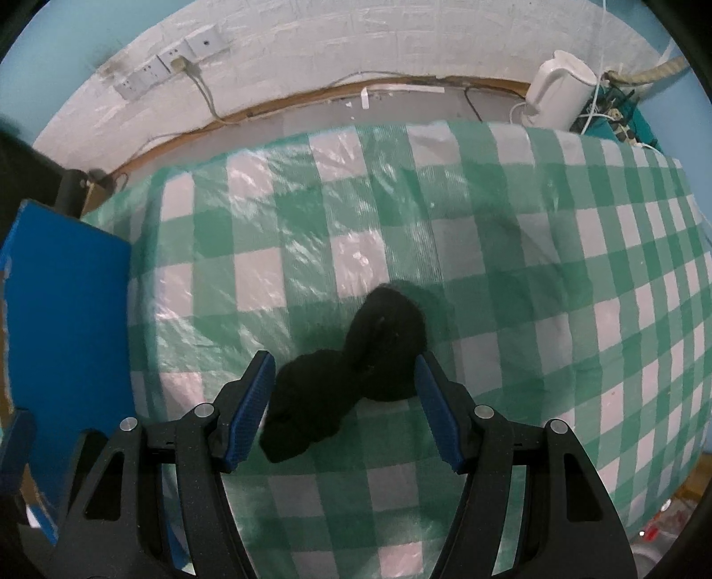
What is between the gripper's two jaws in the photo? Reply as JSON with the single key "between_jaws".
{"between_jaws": "a dark, lumpy object"}

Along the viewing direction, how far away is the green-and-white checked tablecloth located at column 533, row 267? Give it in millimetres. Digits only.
144

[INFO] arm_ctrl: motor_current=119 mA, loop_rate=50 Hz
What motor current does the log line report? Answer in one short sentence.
The motor current is 119 mA.

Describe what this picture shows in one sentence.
A black gripper with blue pads on its jaws is positioned around a dark, lumpy object on a green-and-white checked cloth, with a blue box to the left and a white jug and wall sockets in the background.

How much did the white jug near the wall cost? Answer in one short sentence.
I can't tell the jug's price from the photo.

